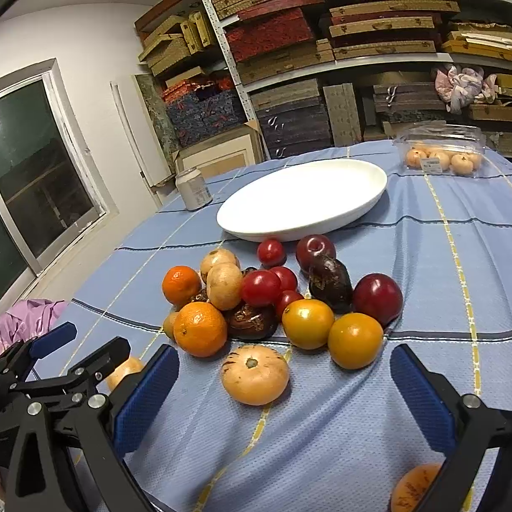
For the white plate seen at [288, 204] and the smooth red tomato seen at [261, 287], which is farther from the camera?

It's the white plate.

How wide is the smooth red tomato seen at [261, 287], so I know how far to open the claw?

Just about 3.2 centimeters.

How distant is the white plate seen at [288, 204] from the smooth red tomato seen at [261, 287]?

That's roughly 24.4 centimeters.

